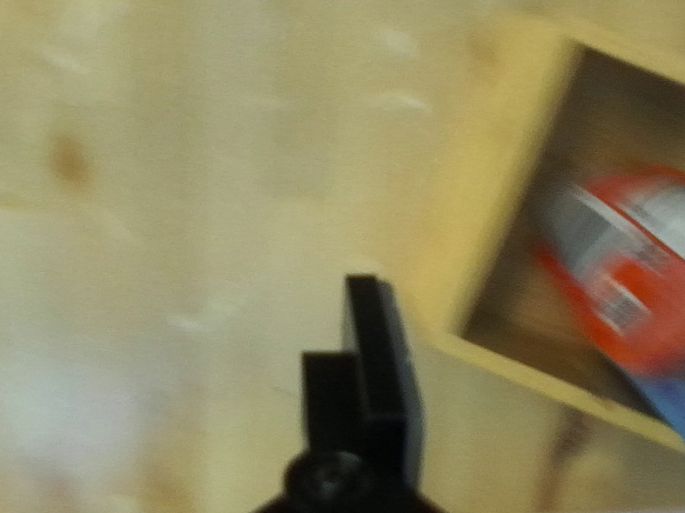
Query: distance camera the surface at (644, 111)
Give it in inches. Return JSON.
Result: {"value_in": 14.9}
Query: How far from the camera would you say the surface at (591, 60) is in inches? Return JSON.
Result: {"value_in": 14.6}
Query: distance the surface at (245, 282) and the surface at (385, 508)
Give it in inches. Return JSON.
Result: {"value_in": 11.2}
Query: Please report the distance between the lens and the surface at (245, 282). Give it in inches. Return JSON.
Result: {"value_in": 15.3}
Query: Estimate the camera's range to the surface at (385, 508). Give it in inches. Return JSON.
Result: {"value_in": 4.3}
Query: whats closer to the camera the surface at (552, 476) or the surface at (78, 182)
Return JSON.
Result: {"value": "surface at (78, 182)"}
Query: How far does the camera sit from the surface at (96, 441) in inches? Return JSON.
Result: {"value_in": 15.9}
